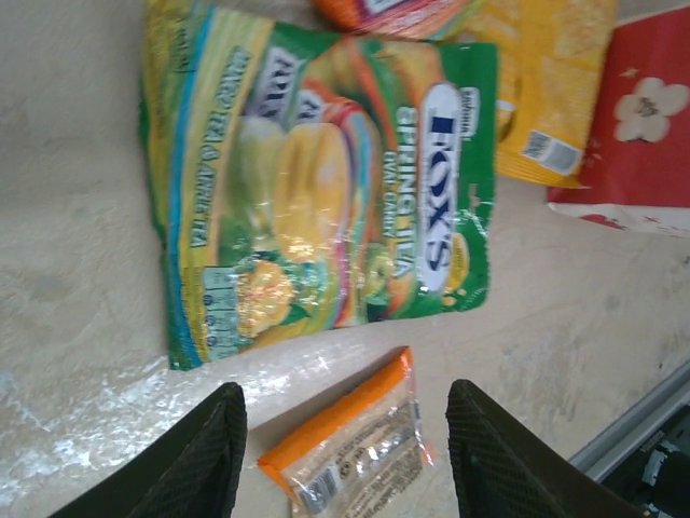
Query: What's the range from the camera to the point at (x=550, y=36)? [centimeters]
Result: 24.1 centimeters
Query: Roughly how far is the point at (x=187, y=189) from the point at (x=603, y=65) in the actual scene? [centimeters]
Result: 27.1 centimeters
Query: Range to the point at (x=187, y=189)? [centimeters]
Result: 14.3 centimeters
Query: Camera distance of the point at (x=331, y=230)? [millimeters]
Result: 163 millimeters
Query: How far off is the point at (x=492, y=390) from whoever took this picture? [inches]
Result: 11.3 inches
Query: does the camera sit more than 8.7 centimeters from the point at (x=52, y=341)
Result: Yep
